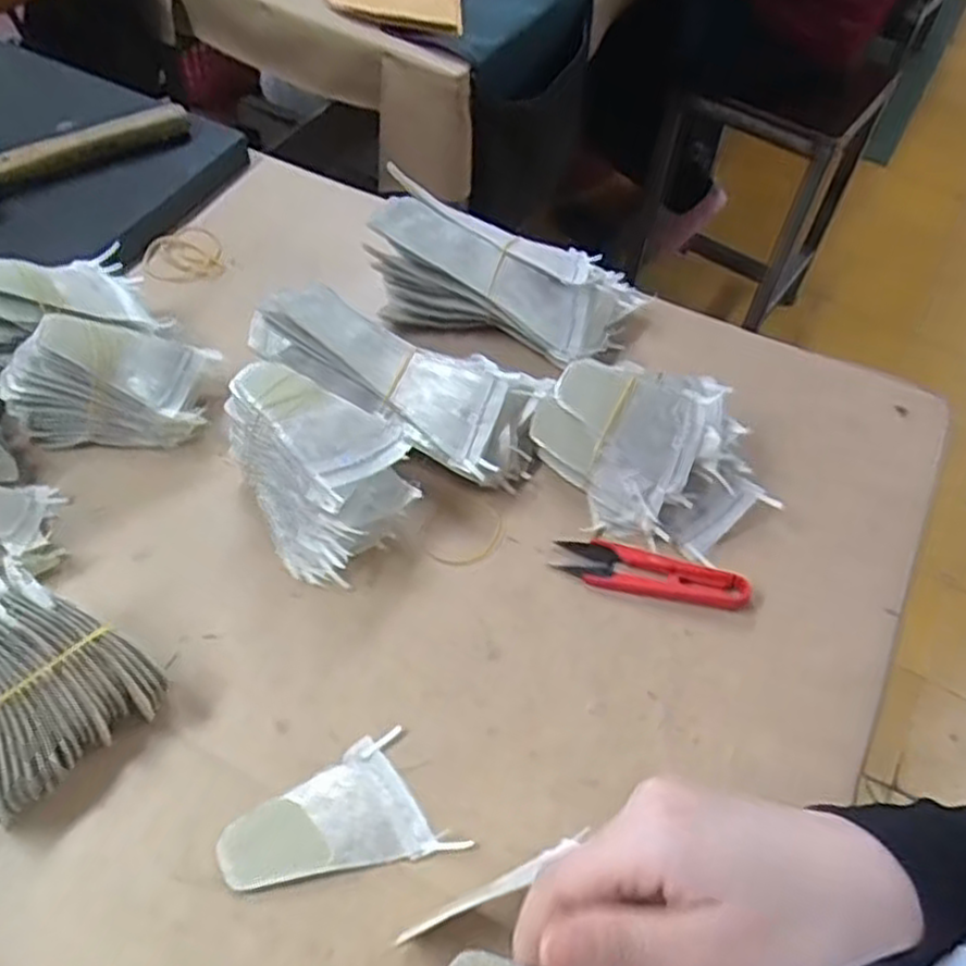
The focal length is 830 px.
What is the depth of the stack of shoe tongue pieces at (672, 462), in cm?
52.0
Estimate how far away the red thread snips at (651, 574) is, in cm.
49.7
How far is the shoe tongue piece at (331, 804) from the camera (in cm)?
41.0
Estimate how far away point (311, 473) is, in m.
0.46
